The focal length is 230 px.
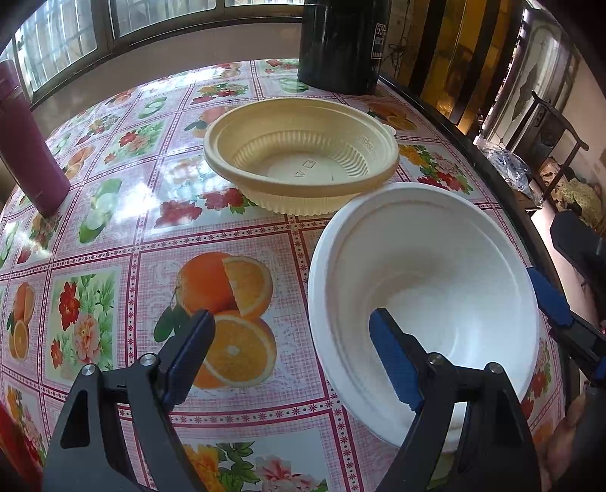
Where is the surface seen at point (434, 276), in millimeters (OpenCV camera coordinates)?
(105, 21, 146)

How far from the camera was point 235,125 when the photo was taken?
0.573 feet

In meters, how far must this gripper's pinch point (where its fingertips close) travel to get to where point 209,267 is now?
0.063

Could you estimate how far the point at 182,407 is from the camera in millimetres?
102

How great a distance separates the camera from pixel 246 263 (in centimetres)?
15.4

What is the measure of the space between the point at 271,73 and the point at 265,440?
0.527 meters

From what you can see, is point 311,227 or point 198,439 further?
point 311,227

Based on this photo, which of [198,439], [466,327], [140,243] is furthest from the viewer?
[140,243]

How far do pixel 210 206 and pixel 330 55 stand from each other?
317 millimetres

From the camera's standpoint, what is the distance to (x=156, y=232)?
0.535 ft

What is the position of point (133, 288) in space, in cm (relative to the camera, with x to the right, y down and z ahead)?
(-11.2, 2.9, 13.8)

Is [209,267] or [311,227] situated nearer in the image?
[209,267]

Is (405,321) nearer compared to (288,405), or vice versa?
(288,405)

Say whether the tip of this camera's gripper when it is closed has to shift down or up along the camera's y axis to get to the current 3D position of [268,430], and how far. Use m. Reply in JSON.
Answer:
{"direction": "down", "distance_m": 0.066}

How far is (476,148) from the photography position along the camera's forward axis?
272 millimetres

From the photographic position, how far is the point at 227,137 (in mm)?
168

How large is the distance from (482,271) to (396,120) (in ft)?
0.853

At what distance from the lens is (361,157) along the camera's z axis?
0.626ft

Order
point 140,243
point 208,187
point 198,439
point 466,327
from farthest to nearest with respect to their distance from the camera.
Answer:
point 208,187, point 140,243, point 466,327, point 198,439

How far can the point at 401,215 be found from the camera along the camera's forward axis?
0.131 metres

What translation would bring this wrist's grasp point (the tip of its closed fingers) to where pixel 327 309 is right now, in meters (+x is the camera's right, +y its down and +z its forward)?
(0.014, -0.011, -0.044)

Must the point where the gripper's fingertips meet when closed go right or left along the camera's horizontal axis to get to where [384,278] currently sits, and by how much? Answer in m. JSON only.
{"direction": "right", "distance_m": 0.062}

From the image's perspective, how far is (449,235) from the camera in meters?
0.134

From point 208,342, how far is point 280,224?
0.100 meters

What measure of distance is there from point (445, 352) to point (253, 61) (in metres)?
0.606

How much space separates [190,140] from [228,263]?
0.170 m

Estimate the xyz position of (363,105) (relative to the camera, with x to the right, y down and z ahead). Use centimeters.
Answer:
(11.1, -22.0, 30.0)
